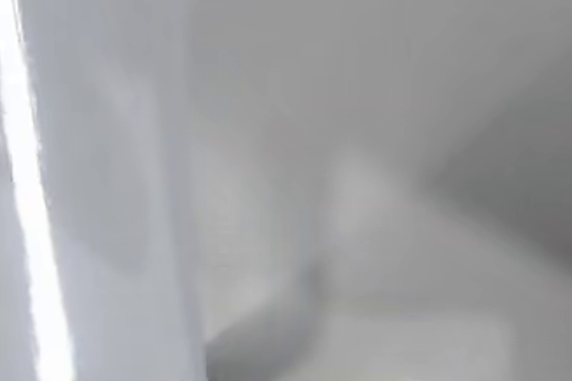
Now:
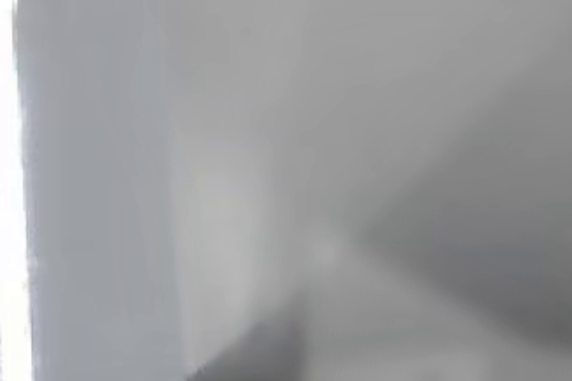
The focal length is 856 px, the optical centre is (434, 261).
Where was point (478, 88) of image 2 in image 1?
out of view
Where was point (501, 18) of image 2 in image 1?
out of view
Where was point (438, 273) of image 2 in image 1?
out of view
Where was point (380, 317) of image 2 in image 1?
out of view
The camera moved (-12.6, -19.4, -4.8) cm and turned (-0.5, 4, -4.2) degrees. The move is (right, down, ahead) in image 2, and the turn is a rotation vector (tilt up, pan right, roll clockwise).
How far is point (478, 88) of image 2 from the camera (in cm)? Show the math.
In image 1: out of view, so can't triangulate
Depth by eye ≈ 8.7 cm
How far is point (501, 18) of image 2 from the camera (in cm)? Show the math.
In image 1: out of view, so can't triangulate
Depth by eye ≈ 8.6 cm
